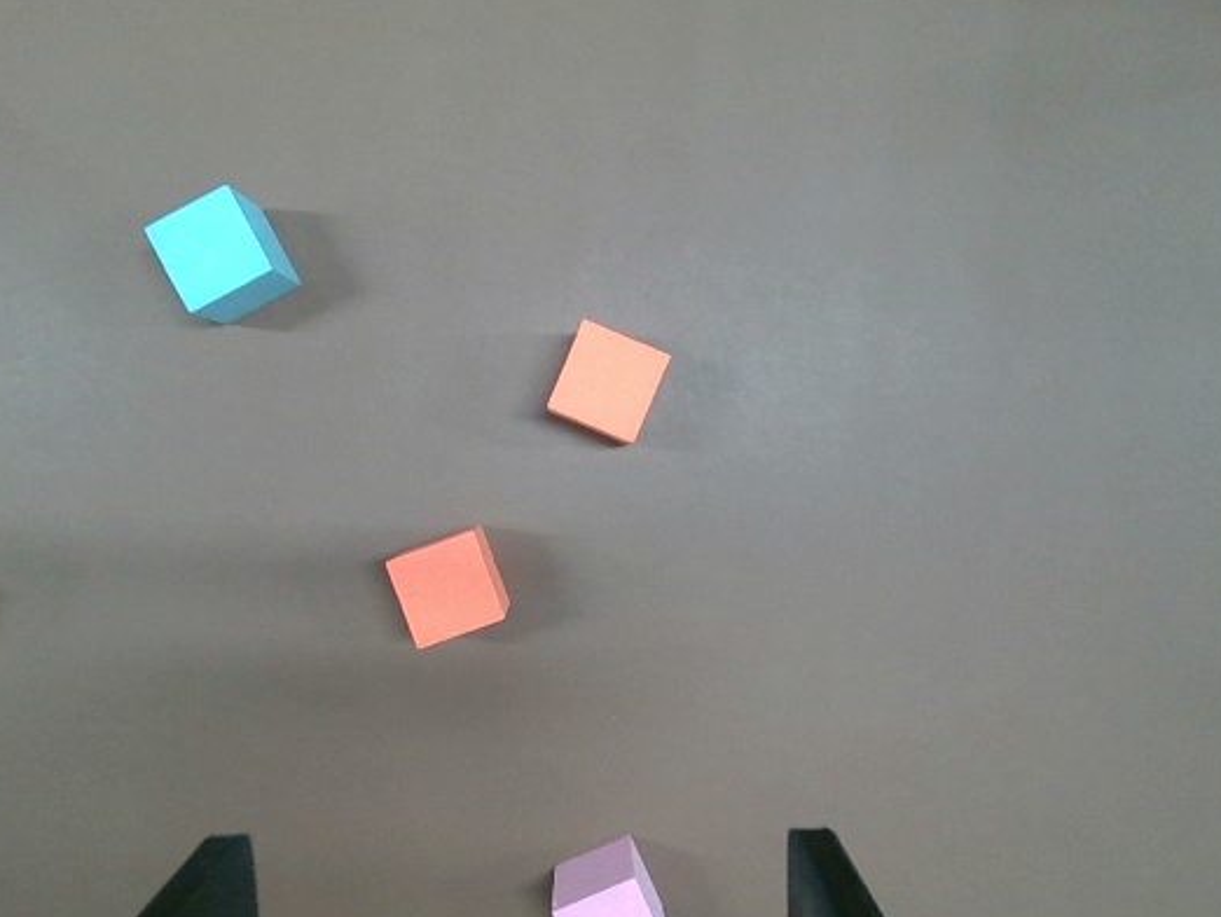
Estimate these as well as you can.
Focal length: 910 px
**If this photo were rotated 90 degrees counterclockwise, would the sky-blue block at (221,253) be above or below the pink block at (606,906)?**
below

**To shift a zoomed-in viewing window from the sky-blue block at (221,253) over to the pink block at (606,906), would the window move left or right?**
right

**If the photo were rotated 90 degrees clockwise, which would be further right: the pink block at (606,906) or the sky-blue block at (221,253)?**
the sky-blue block

